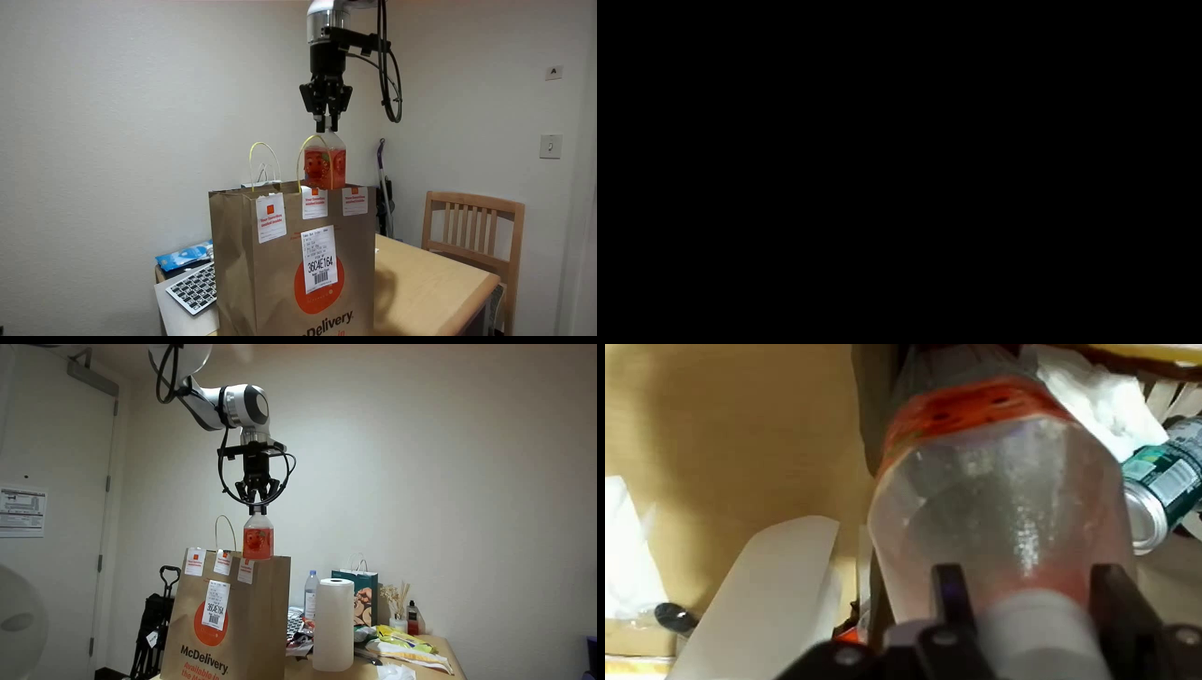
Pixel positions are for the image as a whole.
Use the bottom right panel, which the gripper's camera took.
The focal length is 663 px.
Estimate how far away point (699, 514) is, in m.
0.706
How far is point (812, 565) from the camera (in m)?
0.649
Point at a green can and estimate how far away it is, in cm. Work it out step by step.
Position in the image: (1180, 474)
Opposite edges: (1144, 446), (1195, 504)
Size in the image = sqrt((1195 - 1144)^2 + (504 - 446)^2) = 77 px
True size: about 5.2 cm
Depth = focal length * true size / size in the image = 663 * 5.2 / 77 = 44.8 cm
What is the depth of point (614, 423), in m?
0.664
